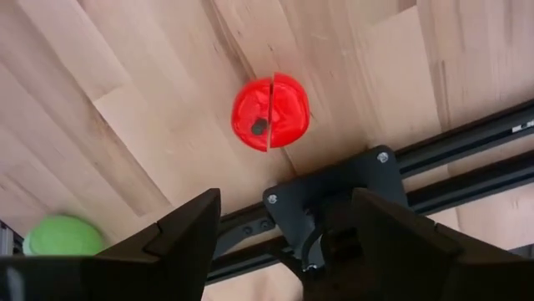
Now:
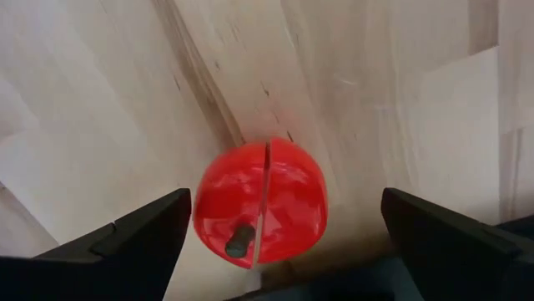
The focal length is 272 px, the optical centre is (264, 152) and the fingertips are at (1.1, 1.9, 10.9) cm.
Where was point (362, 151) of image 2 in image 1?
[336, 85]
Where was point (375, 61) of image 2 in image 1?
[338, 21]
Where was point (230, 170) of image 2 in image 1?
[250, 90]
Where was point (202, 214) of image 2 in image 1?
[235, 119]
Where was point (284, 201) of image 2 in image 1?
[283, 105]
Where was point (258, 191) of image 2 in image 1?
[267, 100]
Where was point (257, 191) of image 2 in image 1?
[266, 99]
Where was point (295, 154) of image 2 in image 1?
[289, 80]
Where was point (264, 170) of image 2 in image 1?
[270, 88]
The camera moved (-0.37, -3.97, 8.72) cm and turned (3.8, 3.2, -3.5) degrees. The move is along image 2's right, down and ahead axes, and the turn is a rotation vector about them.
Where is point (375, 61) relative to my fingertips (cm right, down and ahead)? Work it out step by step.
Same point in image 1: (338, 21)
Lens distortion: small
With the camera's turn undone = (338, 21) rotated by (-3.8, -3.2, 3.5) degrees = (327, 48)
Disparity in x = 327 - 375 = -48 px
Pixels from centre = 327 - 264 = 63 px
Depth = (focal length * move right - pixels from centre * move ahead) / disparity = (272 * (-0.37) - 63 * 8.72) / (-48) = (-100.64 - 549.36) / (-48) = -650 / (-48) = 13.5 cm
Right of the camera = (x - centre x) * depth / focal length = (375 - 264) * 13.5 / 272 = 5.5 cm
Down from the camera = (y - centre y) * depth / focal length = (61 - 152) * 13.5 / 272 = -4.5 cm
From the fingertips = (right, down, depth) - fingertips = (5.5, -4.5, 13.5) - (1.1, 1.9, 10.9) = (4.4, -6.4, 2.6) cm
Would closing now pinch that exact spot? no
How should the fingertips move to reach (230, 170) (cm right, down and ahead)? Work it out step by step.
Same point in image 1: (250, 90)
Lens distortion: small
With the camera's turn undone = (250, 90) rotated by (-3.8, -3.2, 3.5) degrees = (238, 107)
Disparity in y = 107 - 170 = -63 px
Pixels from centre = 107 - 152 = -45 px
Depth = (focal length * move down - pixels from centre * move ahead) / disparity = (272 * (-3.97) - (-45) * 8.72) / (-63) = (-1079.84 - (-392.4)) / (-63) = -687.44 / (-63) = 10.9 cm
Right of the camera = (x - centre x) * depth / focal length = (230 - 264) * 10.9 / 272 = -1.4 cm
Down from the camera = (y - centre y) * depth / focal length = (170 - 152) * 10.9 / 272 = 0.7 cm
From the fingertips = (right, down, depth) - fingertips = (-1.4, 0.7, 10.9) - (1.1, 1.9, 10.9) = (-2.5, -1.2, 0.0) cm
Would closing now pinch that exact spot? maybe
